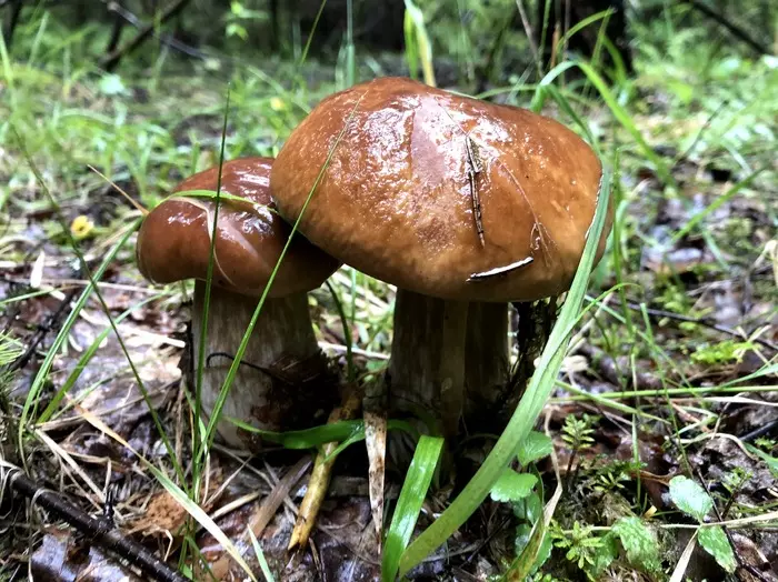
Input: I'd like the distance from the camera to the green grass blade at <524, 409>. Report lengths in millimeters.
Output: 200 millimeters
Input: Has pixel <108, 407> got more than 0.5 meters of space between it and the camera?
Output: no
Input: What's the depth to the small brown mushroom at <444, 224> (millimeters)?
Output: 212 millimeters
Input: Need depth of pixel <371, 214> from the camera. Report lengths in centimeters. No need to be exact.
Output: 21 centimeters
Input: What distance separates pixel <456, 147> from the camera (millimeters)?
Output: 221 millimeters
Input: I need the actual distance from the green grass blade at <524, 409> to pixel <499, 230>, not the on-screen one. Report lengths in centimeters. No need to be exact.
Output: 5 centimeters
